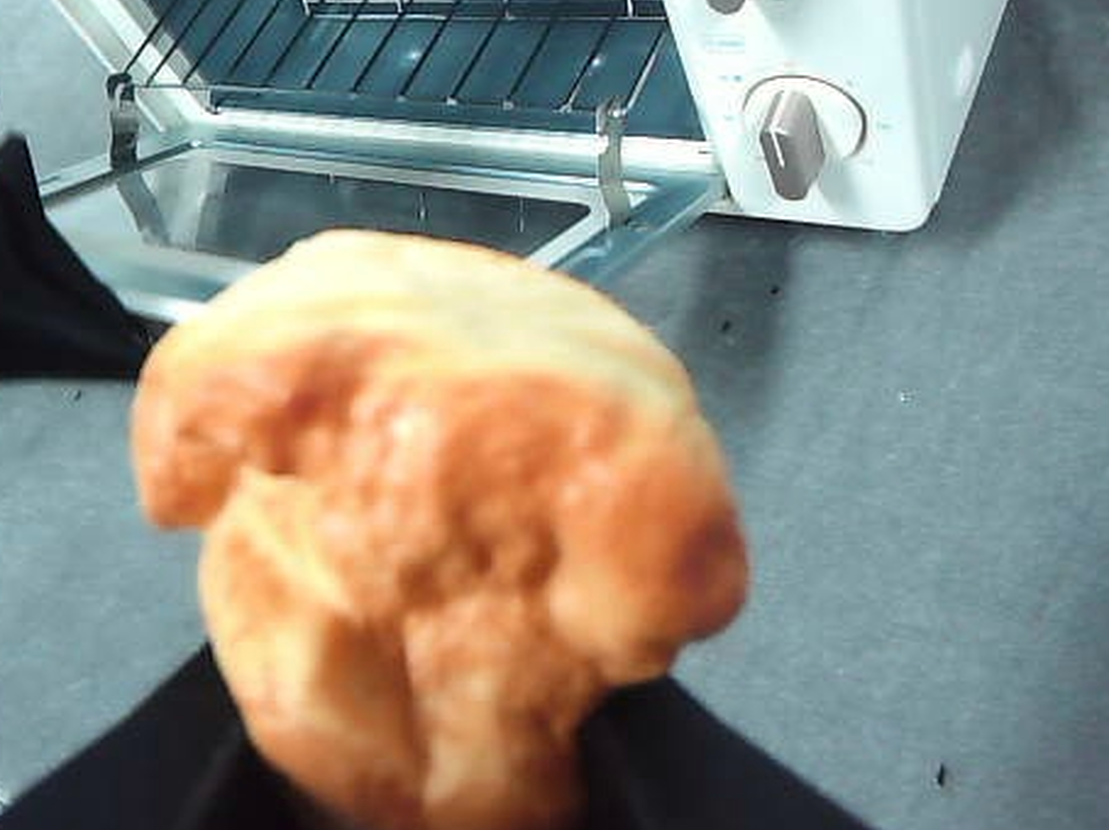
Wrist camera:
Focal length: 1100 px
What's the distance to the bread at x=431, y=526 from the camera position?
7.7 centimeters
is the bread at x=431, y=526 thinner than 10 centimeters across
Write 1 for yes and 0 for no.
1
